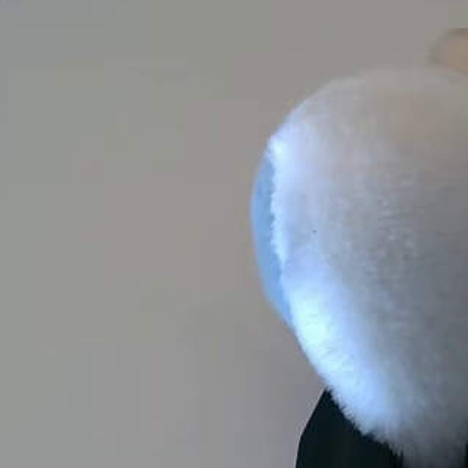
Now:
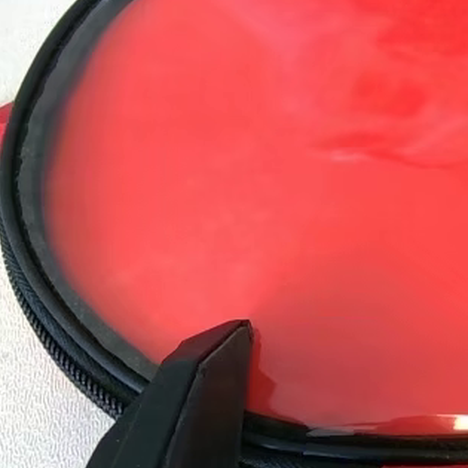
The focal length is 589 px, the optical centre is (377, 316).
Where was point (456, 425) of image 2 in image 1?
out of view
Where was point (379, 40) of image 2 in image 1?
out of view
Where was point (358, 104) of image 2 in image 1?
out of view
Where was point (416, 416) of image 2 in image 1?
out of view
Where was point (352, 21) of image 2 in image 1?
out of view
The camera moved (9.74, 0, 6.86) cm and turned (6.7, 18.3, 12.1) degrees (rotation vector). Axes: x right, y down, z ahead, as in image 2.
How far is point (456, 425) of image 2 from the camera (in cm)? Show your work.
Same point in image 1: out of view, so can't triangulate
Depth ~ 11.5 cm
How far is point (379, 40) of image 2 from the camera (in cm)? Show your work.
Same point in image 1: out of view, so can't triangulate
Depth ~ 15.9 cm
